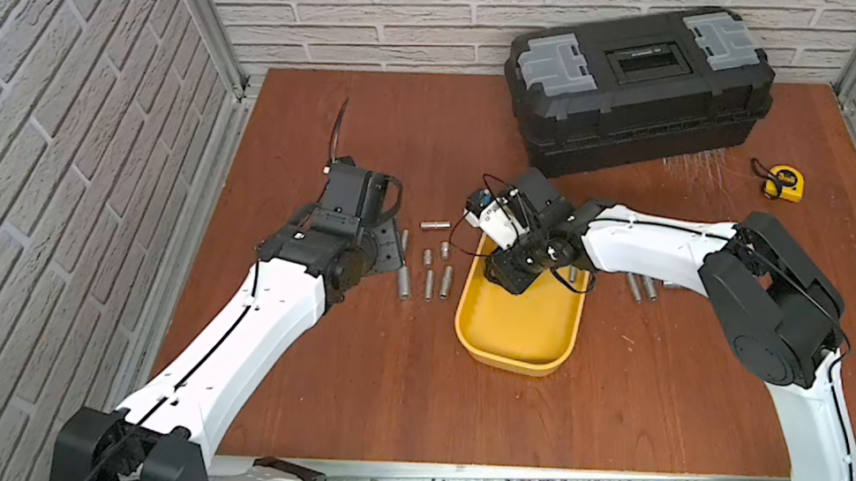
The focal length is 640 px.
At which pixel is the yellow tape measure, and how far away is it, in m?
(784, 183), 1.061 m
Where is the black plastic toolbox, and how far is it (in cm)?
(618, 93), 98.5 cm
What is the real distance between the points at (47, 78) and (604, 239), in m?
0.68
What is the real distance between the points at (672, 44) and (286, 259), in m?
0.71
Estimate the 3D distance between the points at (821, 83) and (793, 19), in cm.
17.4
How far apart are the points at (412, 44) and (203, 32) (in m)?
0.37
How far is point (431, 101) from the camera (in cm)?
120.9
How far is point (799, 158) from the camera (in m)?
1.12
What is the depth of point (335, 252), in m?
0.59
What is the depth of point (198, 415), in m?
0.44
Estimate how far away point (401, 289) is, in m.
0.95
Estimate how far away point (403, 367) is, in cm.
89.0
